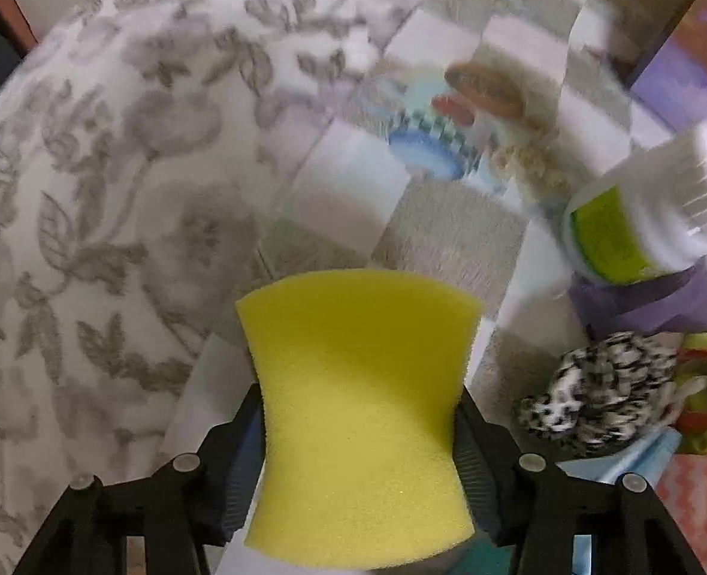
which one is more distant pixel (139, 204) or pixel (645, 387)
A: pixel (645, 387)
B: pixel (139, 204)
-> B
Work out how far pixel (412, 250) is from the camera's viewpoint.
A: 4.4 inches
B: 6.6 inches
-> B
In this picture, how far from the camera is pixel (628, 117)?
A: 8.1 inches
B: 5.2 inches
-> A
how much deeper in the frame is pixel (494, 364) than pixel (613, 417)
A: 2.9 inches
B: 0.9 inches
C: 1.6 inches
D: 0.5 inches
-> C
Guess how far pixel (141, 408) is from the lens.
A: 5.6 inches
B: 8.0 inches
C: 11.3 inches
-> A
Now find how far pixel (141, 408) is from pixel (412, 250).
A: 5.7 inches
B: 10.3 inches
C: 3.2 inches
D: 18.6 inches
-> A
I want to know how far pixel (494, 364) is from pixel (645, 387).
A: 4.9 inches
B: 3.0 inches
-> B
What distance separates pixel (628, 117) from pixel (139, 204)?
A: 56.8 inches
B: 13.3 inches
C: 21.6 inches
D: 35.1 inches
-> B
